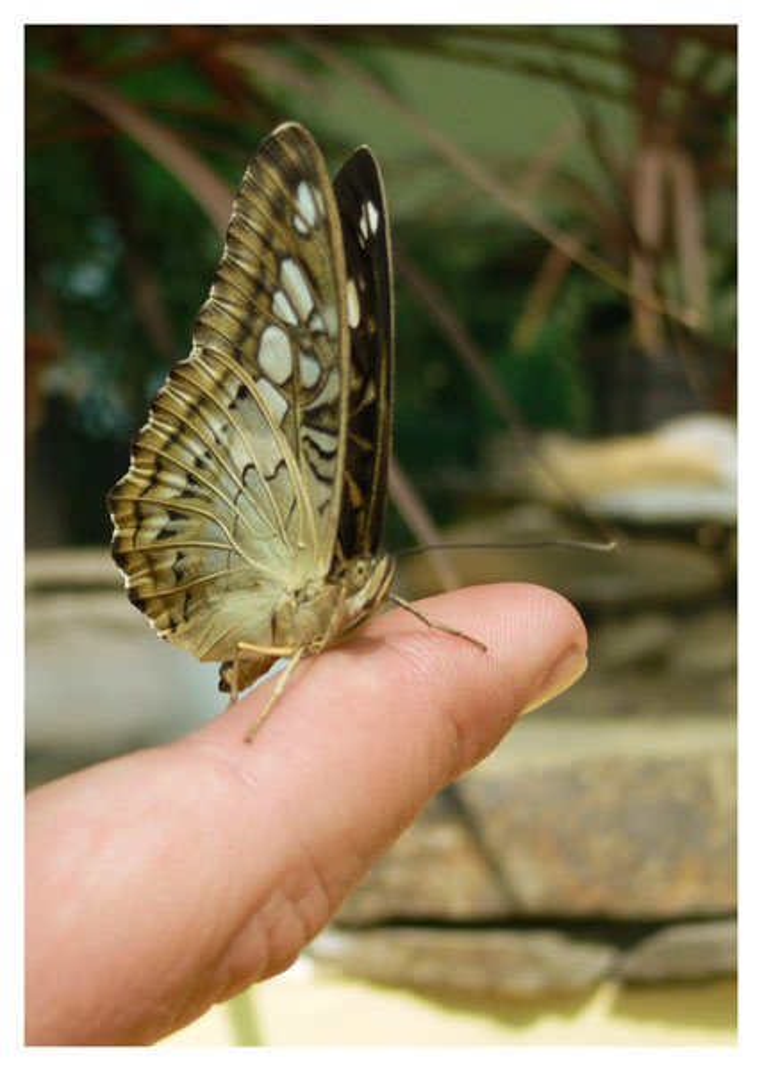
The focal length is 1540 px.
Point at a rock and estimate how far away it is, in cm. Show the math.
Position in the image: (575, 829)
Endpoints: (350, 896), (732, 789)
Size in pixels = √((732 − 350)² + (896 − 789)²) = 397 px
Real size ≈ 21.9 cm
Distance = focal length × real size ÷ size in pixels = 1540 × 21.9 ÷ 397 = 85.0 cm
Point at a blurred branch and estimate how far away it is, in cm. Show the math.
Position in the image: (500, 188)
Endpoints: (300, 34), (696, 327)
Size in pixels = √((696 − 300)² + (327 − 34)²) = 493 px
Real size ≈ 22.1 cm
Distance = focal length × real size ÷ size in pixels = 1540 × 22.1 ÷ 493 = 69.0 cm
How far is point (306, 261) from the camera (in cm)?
47.4
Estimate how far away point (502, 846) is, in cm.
84.5
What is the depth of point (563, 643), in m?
0.505
